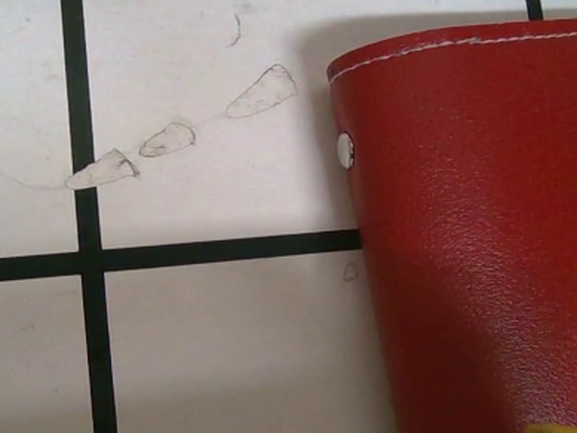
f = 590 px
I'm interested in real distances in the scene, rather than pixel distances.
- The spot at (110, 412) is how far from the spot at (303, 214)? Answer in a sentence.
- It's about 5.0 cm.
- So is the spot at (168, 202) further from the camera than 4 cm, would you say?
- Yes
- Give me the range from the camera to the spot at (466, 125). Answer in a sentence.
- Its depth is about 10.5 cm.
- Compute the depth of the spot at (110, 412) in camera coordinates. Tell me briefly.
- 9.6 cm, roughly.
